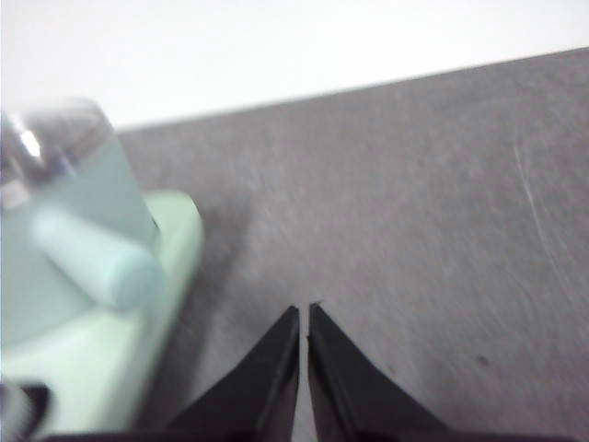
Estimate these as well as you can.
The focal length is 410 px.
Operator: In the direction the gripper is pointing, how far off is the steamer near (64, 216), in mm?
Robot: 112 millimeters forward.
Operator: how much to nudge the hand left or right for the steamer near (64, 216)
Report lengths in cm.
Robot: Estimate: 13.2 centimeters to the left.
